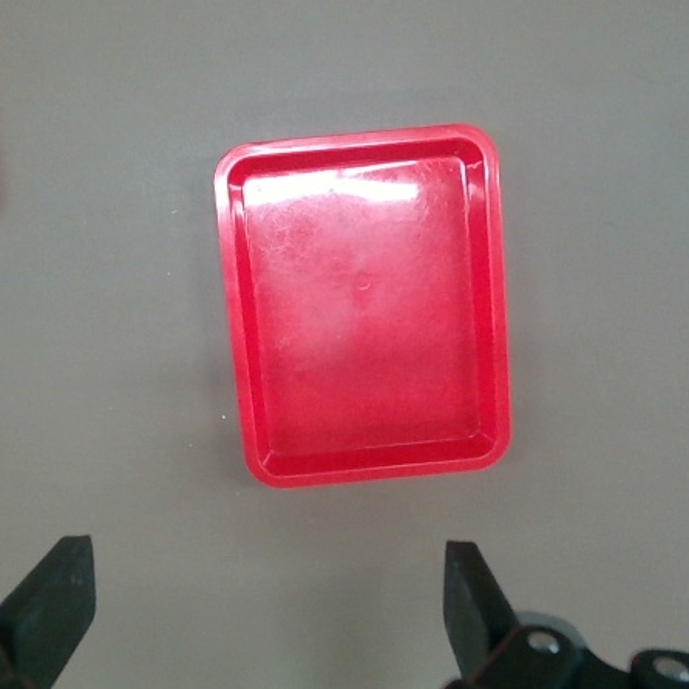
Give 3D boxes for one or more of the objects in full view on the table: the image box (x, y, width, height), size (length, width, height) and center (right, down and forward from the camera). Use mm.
1. red plastic tray: [215, 125, 295, 362]; [328, 262, 31]; [21, -33, 586] mm

